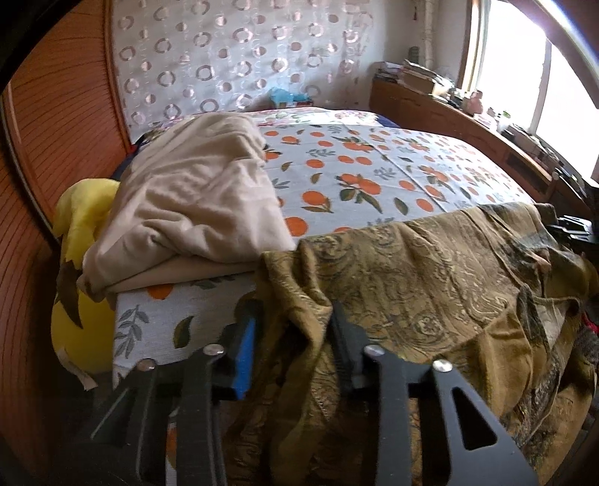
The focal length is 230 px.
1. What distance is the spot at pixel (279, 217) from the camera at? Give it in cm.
In camera coordinates, the spot at pixel (279, 217) has a depth of 15.5 cm.
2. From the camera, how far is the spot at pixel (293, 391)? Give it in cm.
Looking through the camera, the spot at pixel (293, 391) is about 8.5 cm away.
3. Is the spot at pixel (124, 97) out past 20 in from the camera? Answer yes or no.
Yes
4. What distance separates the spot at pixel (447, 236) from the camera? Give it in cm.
Measured from the camera, the spot at pixel (447, 236) is 15.9 cm away.
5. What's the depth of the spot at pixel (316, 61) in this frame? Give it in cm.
The z-distance from the camera to the spot at pixel (316, 61) is 149.9 cm.
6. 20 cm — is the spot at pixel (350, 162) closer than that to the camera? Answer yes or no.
No
